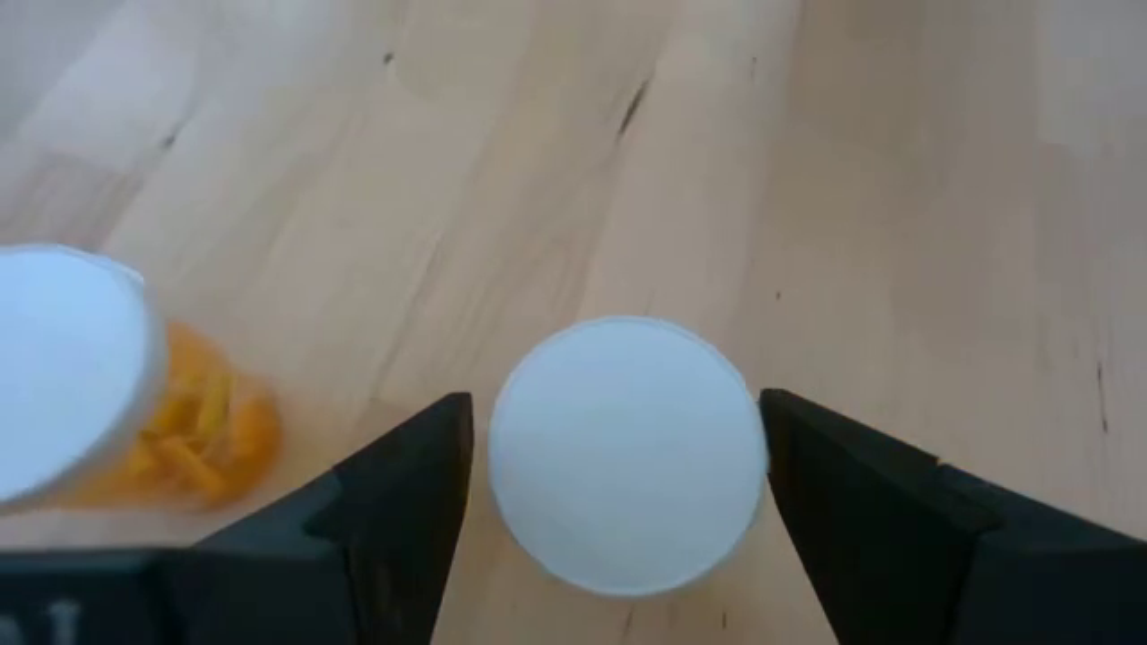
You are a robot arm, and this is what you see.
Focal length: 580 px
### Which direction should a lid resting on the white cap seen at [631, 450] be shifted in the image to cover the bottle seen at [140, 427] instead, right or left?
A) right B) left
B

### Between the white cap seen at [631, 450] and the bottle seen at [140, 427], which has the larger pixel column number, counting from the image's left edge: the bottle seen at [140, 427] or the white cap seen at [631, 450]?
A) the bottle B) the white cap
B

